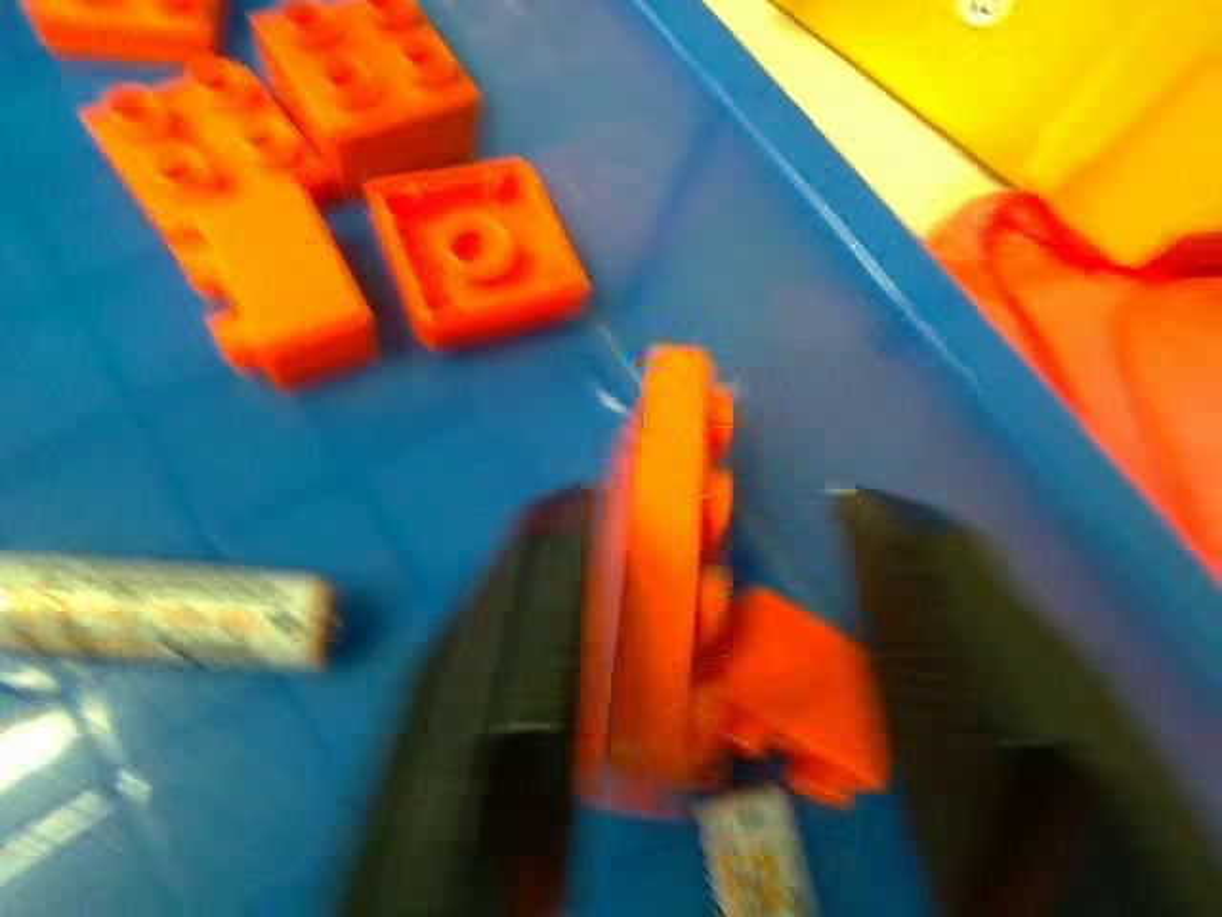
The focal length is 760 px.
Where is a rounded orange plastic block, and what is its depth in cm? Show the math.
Position in the image: (485, 266)
Edge pixels: (456, 167), (506, 335)
Span in pixels = √((506 - 456)² + (335 - 167)²) = 175 px
Actual span ≈ 3.4 cm
Depth = focal length × actual span / span in pixels = 760 × 3.4 / 175 = 14.8 cm
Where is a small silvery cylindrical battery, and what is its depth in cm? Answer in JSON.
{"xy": [65, 606], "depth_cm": 10.4}
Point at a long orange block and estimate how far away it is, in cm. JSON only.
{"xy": [146, 33], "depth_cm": 15.1}
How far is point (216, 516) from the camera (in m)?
0.120
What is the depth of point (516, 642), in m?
0.068
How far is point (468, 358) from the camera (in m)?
0.141
